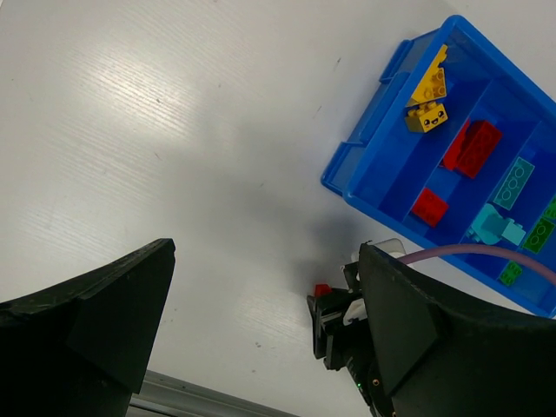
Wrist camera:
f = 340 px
How far away does the spot at (1, 89) sit from the point where this was shot? Measure in cm. Format: JSON
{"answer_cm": 31.9}
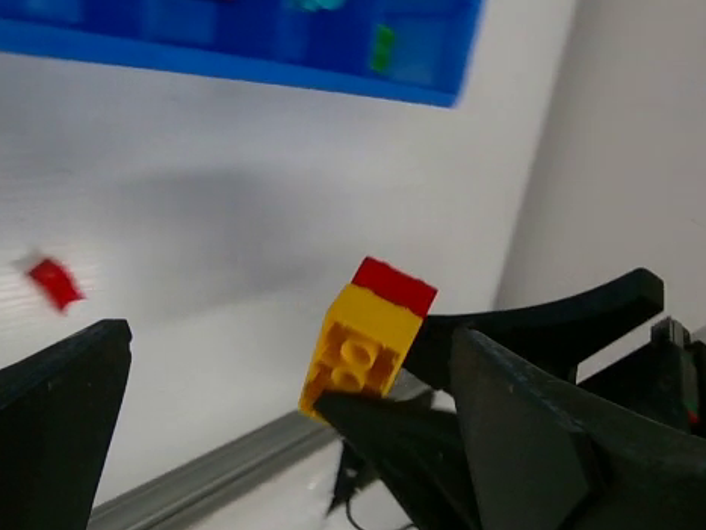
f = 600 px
How far away does the spot at (629, 328) sit from the point where this was shot? Measure in cm. Format: JSON
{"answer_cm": 23.1}
